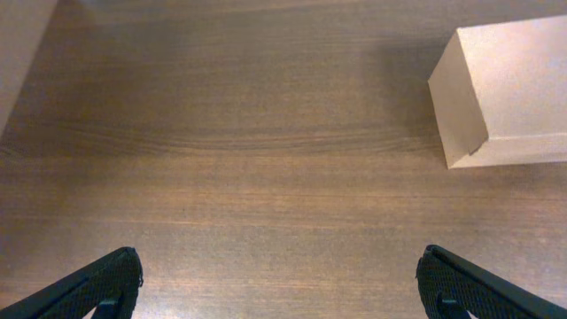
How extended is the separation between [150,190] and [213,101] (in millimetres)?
164

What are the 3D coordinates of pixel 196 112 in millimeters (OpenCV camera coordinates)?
(-138, -75, 449)

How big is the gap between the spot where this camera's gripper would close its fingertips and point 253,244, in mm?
281

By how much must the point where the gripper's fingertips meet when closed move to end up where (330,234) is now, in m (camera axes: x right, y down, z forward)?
(0.058, 0.058, 0.259)

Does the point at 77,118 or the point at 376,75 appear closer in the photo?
the point at 376,75

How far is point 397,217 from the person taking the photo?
349mm

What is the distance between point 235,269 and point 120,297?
0.289 meters

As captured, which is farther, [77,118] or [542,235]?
[77,118]

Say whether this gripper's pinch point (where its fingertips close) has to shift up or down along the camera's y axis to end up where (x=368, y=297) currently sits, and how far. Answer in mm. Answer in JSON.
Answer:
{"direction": "down", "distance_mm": 121}

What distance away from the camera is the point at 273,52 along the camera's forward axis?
1.538ft

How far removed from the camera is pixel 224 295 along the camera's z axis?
34.7 cm

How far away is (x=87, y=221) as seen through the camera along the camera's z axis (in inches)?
16.15

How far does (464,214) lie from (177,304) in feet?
1.194

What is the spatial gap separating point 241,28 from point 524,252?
1.673ft

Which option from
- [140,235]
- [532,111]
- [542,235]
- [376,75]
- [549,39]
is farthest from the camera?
[376,75]

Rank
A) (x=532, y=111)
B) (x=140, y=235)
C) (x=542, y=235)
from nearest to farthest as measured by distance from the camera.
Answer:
1. (x=532, y=111)
2. (x=542, y=235)
3. (x=140, y=235)

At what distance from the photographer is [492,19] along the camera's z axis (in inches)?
16.93

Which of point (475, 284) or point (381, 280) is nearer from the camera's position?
point (475, 284)

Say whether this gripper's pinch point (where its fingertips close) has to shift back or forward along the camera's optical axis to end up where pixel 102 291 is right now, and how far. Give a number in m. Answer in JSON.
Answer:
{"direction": "back", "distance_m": 0.020}

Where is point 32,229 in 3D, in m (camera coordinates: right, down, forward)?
(-0.371, 0.101, 0.419)

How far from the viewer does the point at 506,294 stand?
2.42 inches

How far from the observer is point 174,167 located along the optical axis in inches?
16.49

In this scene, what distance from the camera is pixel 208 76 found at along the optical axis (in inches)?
18.54

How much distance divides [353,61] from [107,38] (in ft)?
1.512

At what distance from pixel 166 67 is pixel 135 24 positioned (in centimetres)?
13.9

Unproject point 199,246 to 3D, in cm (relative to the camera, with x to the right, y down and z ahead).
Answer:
(-11.0, 11.2, 37.3)

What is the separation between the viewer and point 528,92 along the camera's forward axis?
0.273 m
